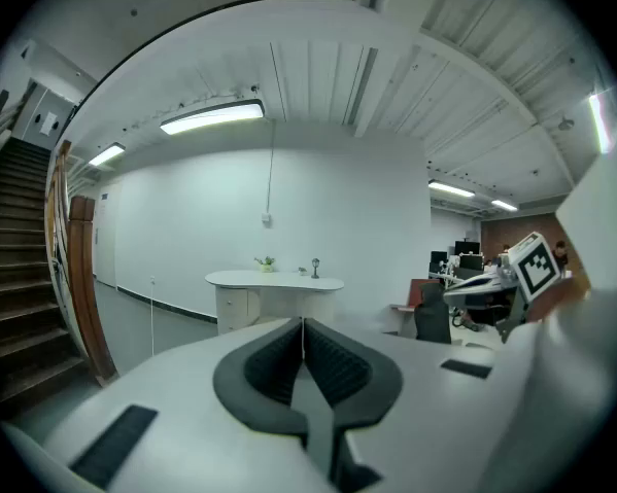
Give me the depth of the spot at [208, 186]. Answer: The camera is 168.4 cm from the spot at [208, 186].
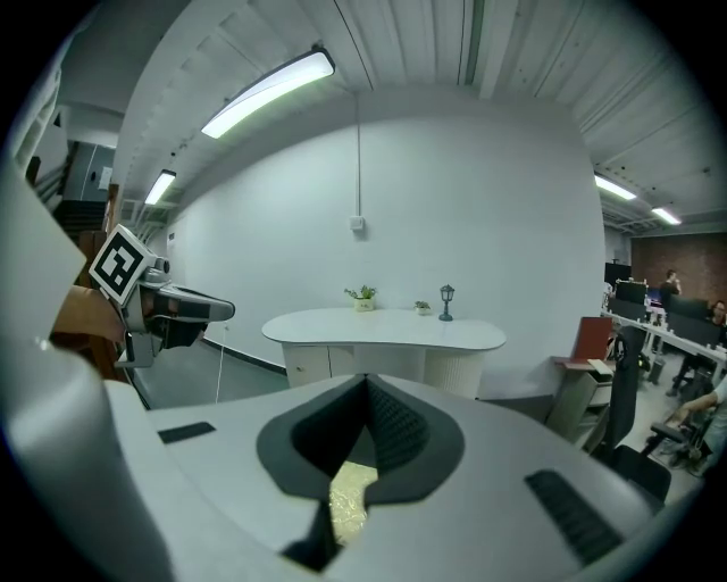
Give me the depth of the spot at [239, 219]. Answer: The camera is 152.5 cm from the spot at [239, 219].
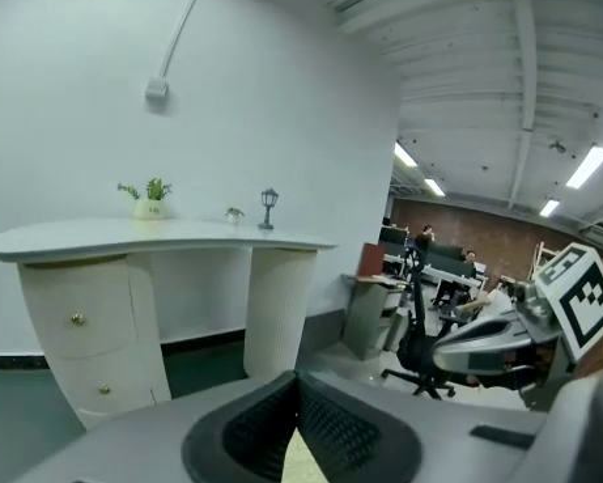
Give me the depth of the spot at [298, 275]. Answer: The camera is 77.7 cm from the spot at [298, 275].
